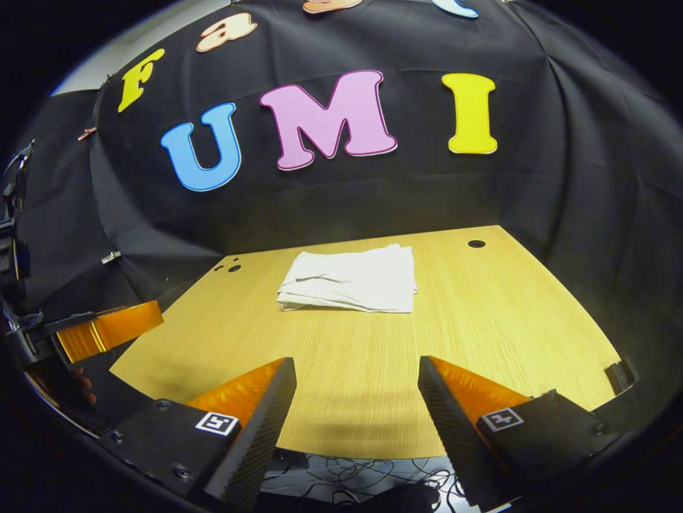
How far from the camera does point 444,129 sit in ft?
1.862

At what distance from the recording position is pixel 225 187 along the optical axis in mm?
726

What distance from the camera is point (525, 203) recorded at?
66.5cm

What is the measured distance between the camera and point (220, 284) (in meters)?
0.754

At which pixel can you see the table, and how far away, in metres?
[513,321], 0.369 metres

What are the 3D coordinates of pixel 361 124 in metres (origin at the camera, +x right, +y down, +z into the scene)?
(0.049, -0.412, 0.583)

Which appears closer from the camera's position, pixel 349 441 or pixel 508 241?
pixel 349 441

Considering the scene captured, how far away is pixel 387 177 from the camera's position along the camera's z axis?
27.02 inches

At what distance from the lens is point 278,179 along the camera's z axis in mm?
709

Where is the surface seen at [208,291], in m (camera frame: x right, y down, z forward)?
(-0.450, 0.131, 0.734)

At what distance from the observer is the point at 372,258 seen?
626 mm

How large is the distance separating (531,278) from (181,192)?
3.699 feet

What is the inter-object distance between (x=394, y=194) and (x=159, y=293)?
3.650 ft

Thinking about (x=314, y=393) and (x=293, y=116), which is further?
(x=293, y=116)

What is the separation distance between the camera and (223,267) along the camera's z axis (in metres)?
0.893

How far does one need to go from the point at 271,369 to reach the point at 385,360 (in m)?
0.303

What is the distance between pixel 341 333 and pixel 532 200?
80.3 centimetres
